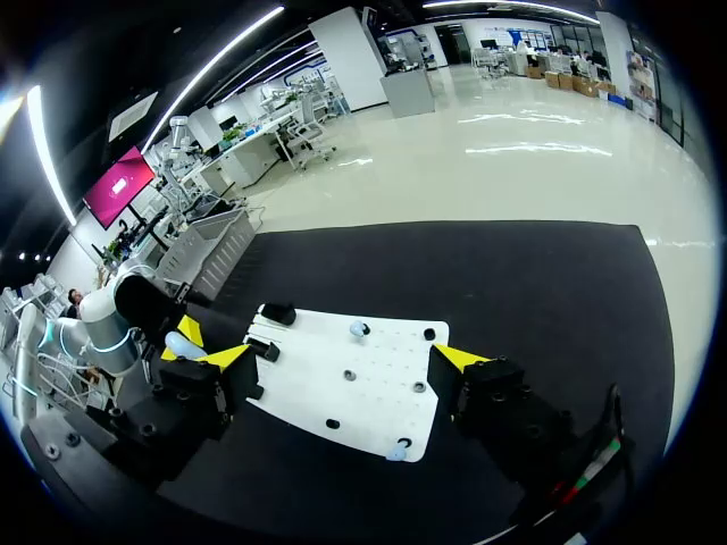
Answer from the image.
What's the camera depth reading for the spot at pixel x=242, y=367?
0.09 m.
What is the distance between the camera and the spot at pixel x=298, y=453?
0.21 m.
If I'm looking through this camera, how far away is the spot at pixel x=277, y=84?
4.83 m.
